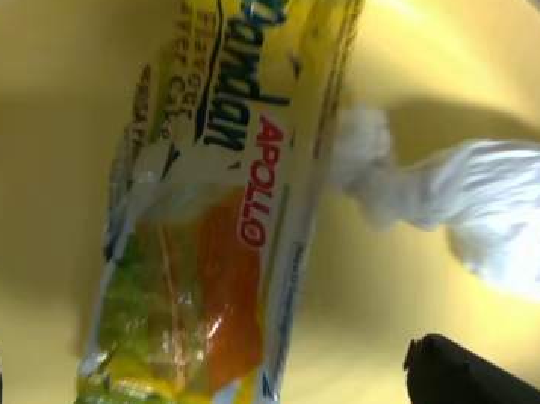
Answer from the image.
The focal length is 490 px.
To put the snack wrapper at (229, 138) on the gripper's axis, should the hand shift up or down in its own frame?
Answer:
Up
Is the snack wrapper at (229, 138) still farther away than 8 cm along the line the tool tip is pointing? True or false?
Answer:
False
